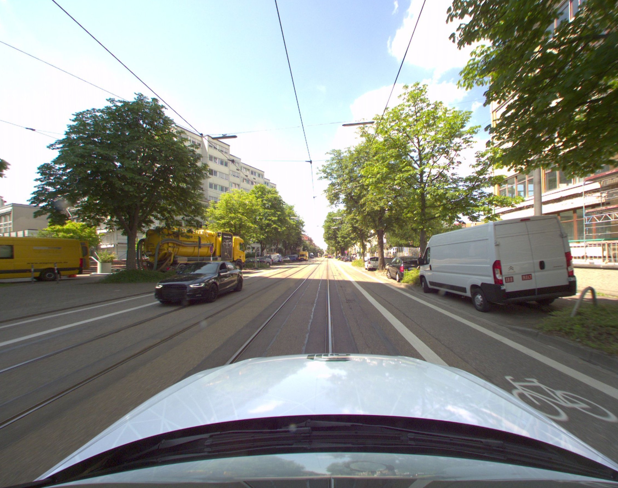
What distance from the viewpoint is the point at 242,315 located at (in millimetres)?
7030

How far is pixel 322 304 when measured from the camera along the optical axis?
8391 millimetres

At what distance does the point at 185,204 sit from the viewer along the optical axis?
63.6 ft

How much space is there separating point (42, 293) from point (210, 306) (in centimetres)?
870

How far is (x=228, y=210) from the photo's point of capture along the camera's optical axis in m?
33.0

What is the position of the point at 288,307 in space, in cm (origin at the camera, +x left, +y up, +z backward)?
(58, -191, -807)

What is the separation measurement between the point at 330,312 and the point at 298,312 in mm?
896

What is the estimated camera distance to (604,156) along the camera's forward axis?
15.7 feet

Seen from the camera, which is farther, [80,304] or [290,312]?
[80,304]

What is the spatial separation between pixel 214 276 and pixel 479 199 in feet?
43.1

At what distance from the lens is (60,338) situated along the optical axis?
5.47 m

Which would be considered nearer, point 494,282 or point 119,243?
point 494,282

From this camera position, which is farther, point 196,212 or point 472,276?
point 196,212

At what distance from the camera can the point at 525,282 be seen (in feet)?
21.0

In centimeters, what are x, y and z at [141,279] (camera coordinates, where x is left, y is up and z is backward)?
(1001, -212, -1664)

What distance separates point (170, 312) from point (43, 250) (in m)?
15.0

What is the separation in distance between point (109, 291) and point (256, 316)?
9879 millimetres

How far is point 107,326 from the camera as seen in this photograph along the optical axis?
6390 millimetres

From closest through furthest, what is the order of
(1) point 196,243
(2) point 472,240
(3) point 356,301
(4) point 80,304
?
(2) point 472,240 < (3) point 356,301 < (4) point 80,304 < (1) point 196,243

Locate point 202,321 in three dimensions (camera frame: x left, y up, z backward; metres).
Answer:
(2.58, -1.88, -6.63)

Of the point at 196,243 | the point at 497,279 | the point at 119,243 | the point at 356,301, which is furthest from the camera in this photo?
the point at 119,243

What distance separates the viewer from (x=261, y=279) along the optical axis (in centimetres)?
1818

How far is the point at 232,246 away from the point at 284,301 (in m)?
17.9
